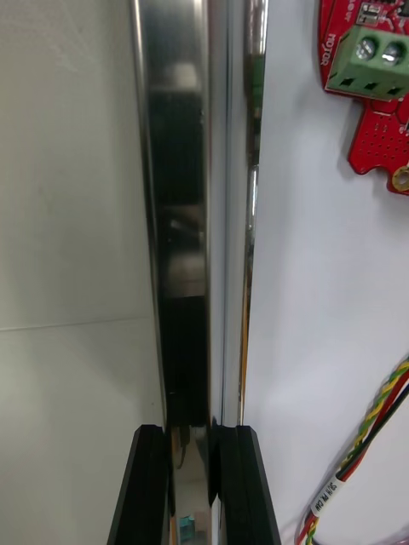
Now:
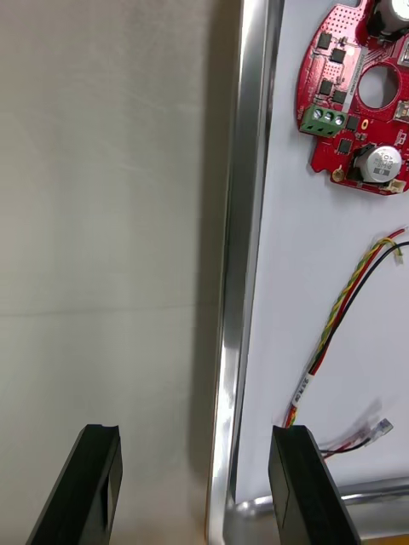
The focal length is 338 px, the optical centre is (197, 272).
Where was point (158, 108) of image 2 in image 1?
out of view
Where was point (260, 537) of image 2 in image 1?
out of view
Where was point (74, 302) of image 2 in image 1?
out of view
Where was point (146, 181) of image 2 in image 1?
out of view
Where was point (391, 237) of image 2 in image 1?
out of view
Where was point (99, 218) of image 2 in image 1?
out of view
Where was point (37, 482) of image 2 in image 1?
out of view
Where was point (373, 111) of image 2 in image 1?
out of view
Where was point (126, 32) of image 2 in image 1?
out of view
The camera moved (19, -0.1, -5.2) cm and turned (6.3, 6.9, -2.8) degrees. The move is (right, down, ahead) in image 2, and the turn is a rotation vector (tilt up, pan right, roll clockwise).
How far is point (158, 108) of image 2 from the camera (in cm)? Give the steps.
Match in image 1: out of view, so can't triangulate
Depth ≈ 14.9 cm
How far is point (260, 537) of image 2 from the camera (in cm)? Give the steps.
Match in image 1: out of view, so can't triangulate
Depth ≈ 22.1 cm
